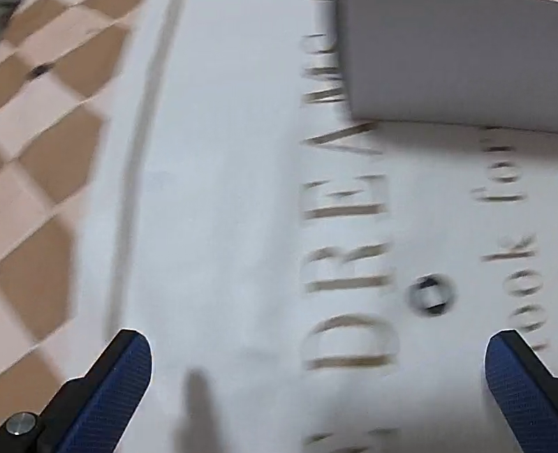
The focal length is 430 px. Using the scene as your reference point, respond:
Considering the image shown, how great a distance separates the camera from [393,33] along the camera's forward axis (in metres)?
0.12

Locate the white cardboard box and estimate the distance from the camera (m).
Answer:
[537,66], 0.116 m

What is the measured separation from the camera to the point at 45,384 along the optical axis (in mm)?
148

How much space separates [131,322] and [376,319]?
89 mm

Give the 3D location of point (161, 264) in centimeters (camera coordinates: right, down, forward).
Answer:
(-4.4, 1.5, 15.8)

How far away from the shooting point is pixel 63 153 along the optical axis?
187 mm

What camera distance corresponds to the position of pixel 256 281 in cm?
15.0

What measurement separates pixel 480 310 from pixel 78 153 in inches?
7.19

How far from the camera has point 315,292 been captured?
0.14 metres

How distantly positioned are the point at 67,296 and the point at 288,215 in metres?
0.10

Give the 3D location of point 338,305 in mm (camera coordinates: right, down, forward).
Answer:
(20, 27, 142)

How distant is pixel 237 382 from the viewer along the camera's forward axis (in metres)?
0.14

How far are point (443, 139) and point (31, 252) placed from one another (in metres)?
0.18

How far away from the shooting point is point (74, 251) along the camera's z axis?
0.547 ft

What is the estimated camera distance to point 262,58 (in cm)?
18.6

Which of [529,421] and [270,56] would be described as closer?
[529,421]

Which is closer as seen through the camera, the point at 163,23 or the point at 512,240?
the point at 512,240

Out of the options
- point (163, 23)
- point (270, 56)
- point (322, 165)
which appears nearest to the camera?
point (322, 165)
